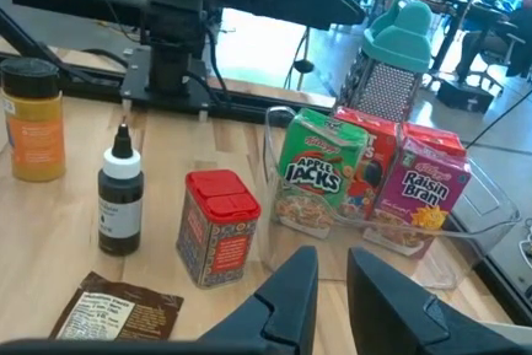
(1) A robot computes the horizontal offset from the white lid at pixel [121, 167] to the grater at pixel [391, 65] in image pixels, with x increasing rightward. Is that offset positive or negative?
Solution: positive
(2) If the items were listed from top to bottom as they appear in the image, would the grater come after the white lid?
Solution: no
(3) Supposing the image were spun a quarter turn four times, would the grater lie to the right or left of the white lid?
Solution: right
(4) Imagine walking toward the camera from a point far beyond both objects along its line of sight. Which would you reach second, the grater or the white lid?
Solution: the white lid
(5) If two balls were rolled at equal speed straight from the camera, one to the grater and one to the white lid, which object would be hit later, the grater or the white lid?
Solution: the grater
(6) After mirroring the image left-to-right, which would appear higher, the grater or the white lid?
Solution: the grater
